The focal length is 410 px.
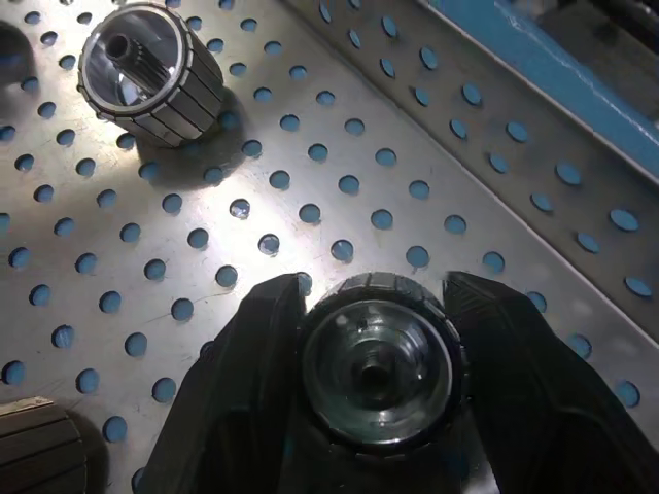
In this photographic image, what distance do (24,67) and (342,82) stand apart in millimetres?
120

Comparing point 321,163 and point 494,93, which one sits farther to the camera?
point 321,163

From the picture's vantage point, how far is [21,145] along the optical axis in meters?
0.137

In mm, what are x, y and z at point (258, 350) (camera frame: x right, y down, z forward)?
(-13, 18, 72)

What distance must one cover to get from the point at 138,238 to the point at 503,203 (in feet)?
0.357

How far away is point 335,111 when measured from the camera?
0.432ft

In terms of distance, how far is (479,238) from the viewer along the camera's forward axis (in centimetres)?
11.4

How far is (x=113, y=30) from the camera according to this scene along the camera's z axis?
0.377 feet

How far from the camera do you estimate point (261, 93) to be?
0.136 meters

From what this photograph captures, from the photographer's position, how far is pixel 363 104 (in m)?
0.131

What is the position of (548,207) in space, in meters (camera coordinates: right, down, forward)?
(0.059, -0.012, 0.110)

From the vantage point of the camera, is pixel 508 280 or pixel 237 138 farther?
pixel 237 138

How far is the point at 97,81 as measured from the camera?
0.376 ft

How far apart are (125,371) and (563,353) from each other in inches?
4.10

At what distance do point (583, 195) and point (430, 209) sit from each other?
1.51 inches

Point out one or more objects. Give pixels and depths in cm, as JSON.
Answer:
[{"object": "metal roller", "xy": [381, 372], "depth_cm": 8.8}]

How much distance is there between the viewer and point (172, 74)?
0.370ft

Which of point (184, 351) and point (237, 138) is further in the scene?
point (237, 138)
